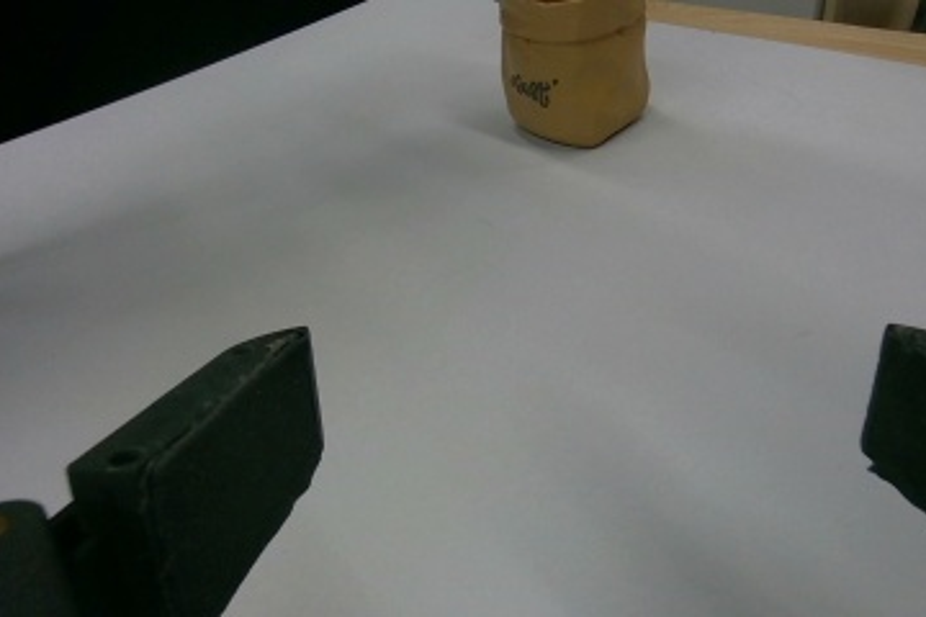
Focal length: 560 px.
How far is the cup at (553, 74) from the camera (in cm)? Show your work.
Actual size: about 7.9 cm
Edge pixels: (502, 74), (646, 74)
Size in pixels = 646 - 502 = 144 px
Distance = focal length * actual size / size in pixels = 560 * 7.9 / 144 = 30.7 cm
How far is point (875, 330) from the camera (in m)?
0.191
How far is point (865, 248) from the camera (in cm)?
22.0
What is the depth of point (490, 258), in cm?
25.6
